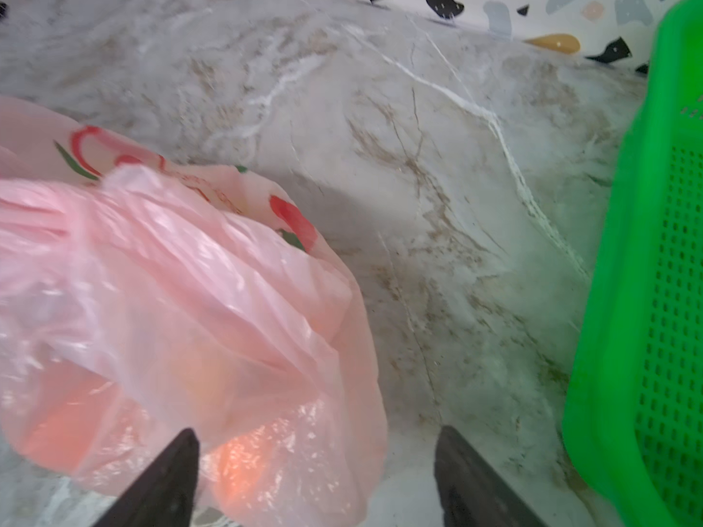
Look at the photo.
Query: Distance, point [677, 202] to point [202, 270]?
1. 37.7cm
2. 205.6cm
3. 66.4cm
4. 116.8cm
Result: 1.
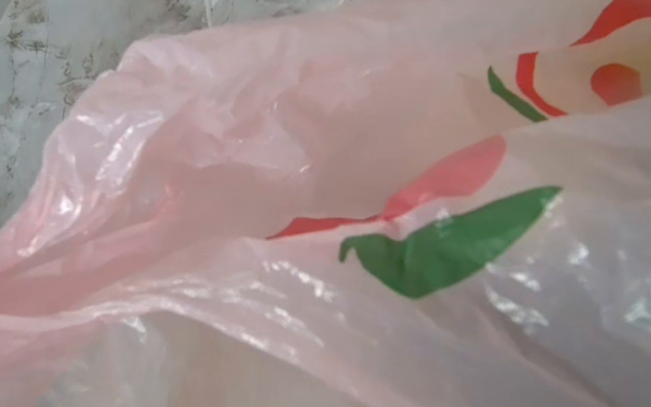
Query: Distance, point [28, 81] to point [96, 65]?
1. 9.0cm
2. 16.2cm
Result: 1.
